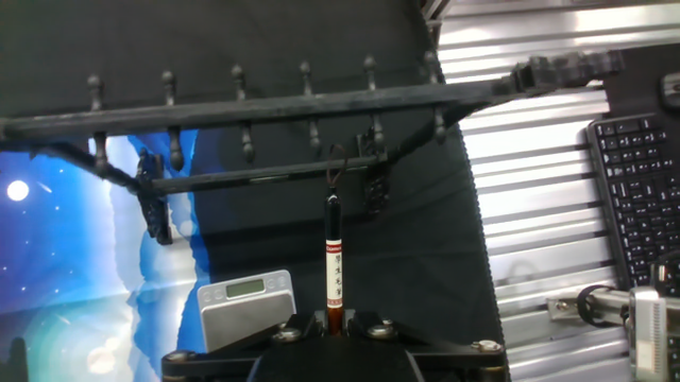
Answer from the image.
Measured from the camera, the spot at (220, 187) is 490 mm away.
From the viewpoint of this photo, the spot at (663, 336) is 431 mm away.
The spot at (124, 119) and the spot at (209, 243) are 350 mm apart.
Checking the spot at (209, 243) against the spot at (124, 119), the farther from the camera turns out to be the spot at (209, 243).
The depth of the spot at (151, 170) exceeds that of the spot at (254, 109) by 269 mm.
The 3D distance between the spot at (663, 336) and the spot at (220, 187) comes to 438 mm.
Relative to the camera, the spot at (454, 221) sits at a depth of 615 mm.
